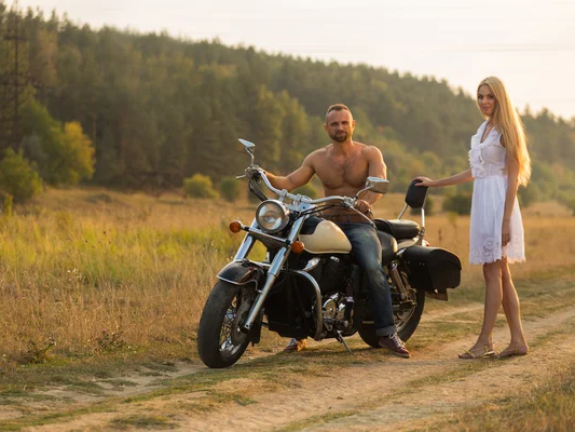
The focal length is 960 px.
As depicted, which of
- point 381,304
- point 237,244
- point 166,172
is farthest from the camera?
point 166,172

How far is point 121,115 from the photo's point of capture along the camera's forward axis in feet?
259

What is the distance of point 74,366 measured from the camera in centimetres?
765

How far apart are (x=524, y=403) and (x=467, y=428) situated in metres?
0.84

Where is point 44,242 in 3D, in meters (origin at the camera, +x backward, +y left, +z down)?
(-14.52, 3.69, 0.40)

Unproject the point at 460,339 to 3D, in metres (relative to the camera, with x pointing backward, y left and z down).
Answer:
(-9.60, -1.73, 1.24)

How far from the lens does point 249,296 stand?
7478 mm

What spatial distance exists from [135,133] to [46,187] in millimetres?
24328

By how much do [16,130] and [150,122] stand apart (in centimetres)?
2125

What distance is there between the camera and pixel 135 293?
11.0 metres

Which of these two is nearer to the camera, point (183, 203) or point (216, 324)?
point (216, 324)

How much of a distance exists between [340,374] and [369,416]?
60.7 inches

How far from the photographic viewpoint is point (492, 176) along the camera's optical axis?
27.2ft

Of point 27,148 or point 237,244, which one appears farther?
point 27,148

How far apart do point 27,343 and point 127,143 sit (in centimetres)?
7028

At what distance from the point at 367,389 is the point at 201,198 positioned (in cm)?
6067

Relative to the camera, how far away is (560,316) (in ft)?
38.2

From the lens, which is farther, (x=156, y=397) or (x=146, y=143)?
(x=146, y=143)

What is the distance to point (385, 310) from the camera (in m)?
8.16

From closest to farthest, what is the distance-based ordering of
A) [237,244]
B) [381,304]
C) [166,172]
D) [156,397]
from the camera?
[156,397]
[381,304]
[237,244]
[166,172]

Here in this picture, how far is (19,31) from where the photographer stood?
71.0 meters

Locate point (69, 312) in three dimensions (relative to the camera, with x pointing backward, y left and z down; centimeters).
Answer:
(-922, 210, 93)

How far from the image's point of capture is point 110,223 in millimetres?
21615
